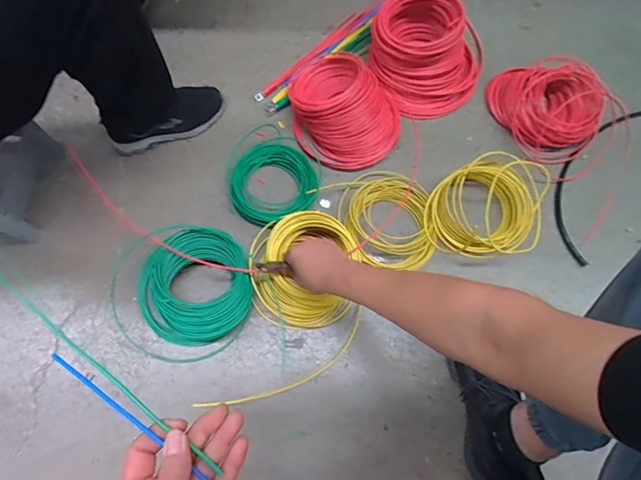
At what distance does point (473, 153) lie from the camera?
0.939 meters

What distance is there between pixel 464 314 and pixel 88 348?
675 mm

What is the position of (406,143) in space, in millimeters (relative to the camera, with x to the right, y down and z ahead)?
(182, -209, 883)

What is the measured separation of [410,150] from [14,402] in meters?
0.914

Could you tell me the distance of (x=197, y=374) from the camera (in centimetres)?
73.0

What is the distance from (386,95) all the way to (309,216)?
0.358 meters

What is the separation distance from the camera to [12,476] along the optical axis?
2.161 ft

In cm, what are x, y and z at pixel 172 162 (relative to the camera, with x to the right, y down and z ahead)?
(-32.3, -16.9, 85.6)

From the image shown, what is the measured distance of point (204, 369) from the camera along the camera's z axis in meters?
0.734

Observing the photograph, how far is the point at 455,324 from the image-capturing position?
0.419m

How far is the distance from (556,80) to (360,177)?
0.504 meters

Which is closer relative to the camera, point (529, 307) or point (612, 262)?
point (529, 307)

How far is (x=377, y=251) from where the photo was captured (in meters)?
0.801

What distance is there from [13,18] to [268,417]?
2.286 feet

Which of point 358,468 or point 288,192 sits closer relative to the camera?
point 358,468

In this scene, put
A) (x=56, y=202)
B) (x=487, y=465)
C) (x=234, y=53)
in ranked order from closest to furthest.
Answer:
(x=487, y=465)
(x=56, y=202)
(x=234, y=53)

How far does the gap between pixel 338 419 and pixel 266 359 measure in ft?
0.541

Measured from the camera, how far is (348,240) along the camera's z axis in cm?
75.7

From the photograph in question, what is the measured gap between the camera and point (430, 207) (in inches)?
32.68

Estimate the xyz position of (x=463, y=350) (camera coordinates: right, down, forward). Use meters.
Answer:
(0.144, 0.112, 0.421)

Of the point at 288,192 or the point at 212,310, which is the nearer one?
the point at 212,310

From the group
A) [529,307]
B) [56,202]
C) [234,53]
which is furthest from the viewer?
[234,53]

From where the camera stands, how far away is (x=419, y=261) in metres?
0.833
